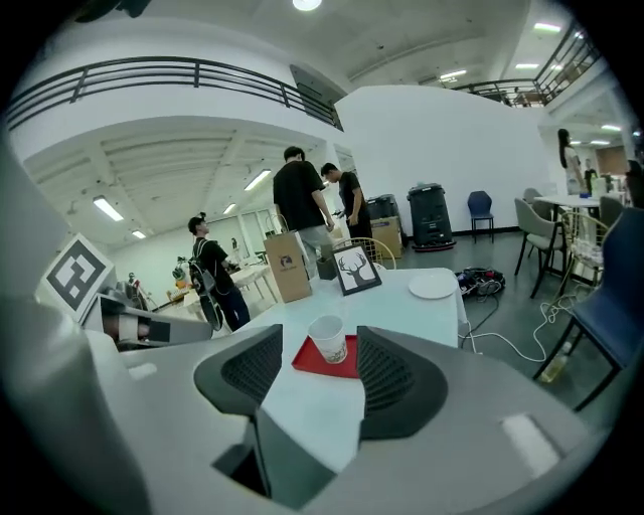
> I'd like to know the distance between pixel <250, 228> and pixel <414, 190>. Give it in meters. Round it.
4.7 metres.
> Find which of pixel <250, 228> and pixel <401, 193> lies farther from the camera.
Pixel <250, 228>.
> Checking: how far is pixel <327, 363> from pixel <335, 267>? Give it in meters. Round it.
0.4 metres.
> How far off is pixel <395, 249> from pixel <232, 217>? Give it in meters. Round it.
5.2 metres.
